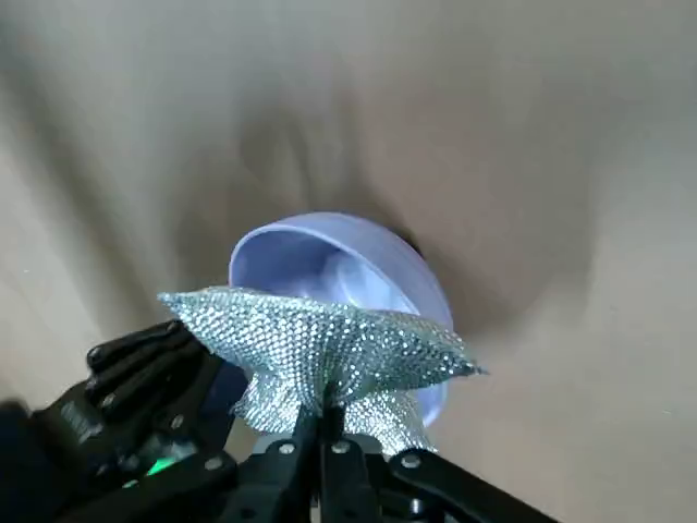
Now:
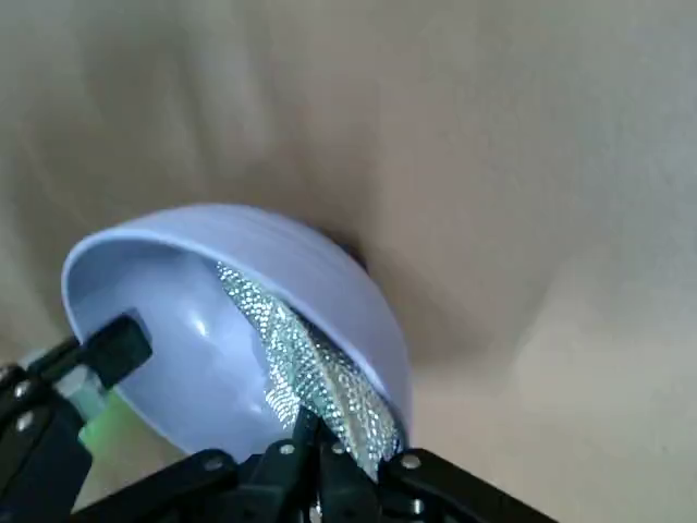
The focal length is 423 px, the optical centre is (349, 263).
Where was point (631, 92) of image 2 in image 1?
[578, 140]
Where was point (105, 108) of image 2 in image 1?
[251, 161]
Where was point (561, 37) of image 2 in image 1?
[530, 110]
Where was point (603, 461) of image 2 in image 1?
[614, 415]
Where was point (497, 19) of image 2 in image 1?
[491, 102]
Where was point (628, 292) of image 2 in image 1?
[604, 272]
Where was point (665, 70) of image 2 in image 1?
[596, 127]
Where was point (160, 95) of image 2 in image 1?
[287, 152]
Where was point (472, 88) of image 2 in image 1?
[481, 141]
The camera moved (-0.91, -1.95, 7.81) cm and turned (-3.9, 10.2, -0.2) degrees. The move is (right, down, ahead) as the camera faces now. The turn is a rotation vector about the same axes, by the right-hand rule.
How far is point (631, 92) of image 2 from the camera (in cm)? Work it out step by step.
Same point in image 1: (578, 140)
Lens distortion: small
Corrected for the turn = (578, 140) rotated by (3.9, -10.2, 0.2) degrees = (492, 119)
Parallax in x = 492 - 631 = -139 px
Pixels from centre = 492 - 349 = 143 px
Depth = (focal length · move right - pixels from centre · move ahead) / parallax = (423 · (-0.91) - 143 · 7.81) / (-139) = (-384.93 - 1116.83) / (-139) = -1501.76 / (-139) = 10.8 cm
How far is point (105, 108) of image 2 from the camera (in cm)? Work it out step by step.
Same point in image 1: (251, 161)
Lens distortion: small
Corrected for the turn = (251, 161) rotated by (3.9, -10.2, 0.2) degrees = (165, 122)
Parallax in x = 165 - 105 = 60 px
Pixels from centre = 165 - 349 = -184 px
Depth = (focal length · move right - pixels from centre · move ahead) / parallax = (423 · (-0.91) - (-184) · 7.81) / 60 = (-384.93 - (-1437.04)) / 60 = 1052.11 / 60 = 17.5 cm
